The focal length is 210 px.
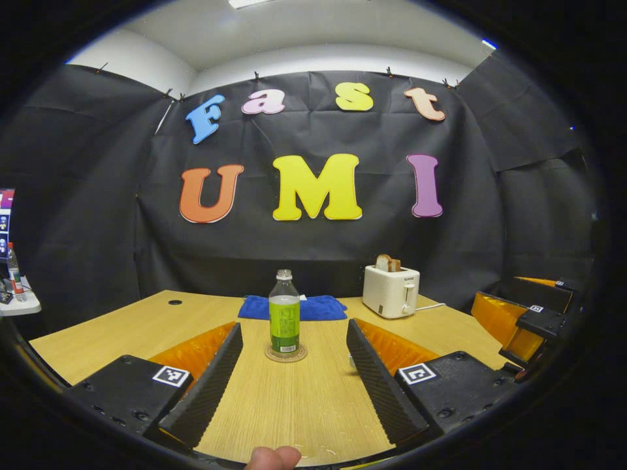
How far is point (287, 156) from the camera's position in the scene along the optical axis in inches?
30.34

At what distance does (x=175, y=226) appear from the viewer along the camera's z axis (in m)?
0.74

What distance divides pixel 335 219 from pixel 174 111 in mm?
1203

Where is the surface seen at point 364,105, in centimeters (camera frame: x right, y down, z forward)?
(25.7, -68.8, 77.2)

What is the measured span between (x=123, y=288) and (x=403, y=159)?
136.2 cm

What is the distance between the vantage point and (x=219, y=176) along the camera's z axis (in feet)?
2.56

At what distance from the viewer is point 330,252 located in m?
0.73

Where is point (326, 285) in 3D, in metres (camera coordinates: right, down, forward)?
(0.052, 0.212, 0.744)

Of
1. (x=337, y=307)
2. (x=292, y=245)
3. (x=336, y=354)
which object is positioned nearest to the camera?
(x=336, y=354)

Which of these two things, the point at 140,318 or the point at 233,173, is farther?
the point at 233,173

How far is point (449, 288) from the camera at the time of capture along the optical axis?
2.310 feet

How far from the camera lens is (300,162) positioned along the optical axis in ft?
2.51

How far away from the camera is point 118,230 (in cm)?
59.2

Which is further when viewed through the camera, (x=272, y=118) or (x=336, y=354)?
(x=272, y=118)

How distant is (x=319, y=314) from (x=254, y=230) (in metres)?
0.41

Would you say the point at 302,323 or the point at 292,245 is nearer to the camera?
the point at 302,323

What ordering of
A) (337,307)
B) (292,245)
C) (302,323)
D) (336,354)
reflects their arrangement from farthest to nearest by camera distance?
(292,245), (337,307), (302,323), (336,354)

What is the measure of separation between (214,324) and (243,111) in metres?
1.05

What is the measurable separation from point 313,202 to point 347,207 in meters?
0.13

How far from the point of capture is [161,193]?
0.74 metres

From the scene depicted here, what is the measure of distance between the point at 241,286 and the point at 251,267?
101 millimetres

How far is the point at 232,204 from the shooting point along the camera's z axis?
759 mm

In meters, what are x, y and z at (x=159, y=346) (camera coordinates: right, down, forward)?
(-0.332, 0.283, 0.296)
